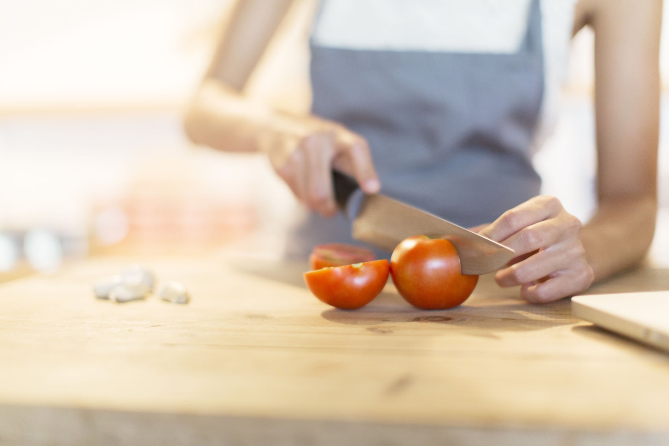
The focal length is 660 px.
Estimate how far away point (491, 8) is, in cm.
85.7
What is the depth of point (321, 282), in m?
0.536
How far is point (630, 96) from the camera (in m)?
0.768
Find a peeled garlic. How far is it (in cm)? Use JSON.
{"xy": [128, 292], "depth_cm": 58.5}
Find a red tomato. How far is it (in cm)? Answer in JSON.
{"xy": [348, 283], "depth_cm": 52.9}
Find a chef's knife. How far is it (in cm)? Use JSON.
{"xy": [413, 221], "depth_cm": 60.7}
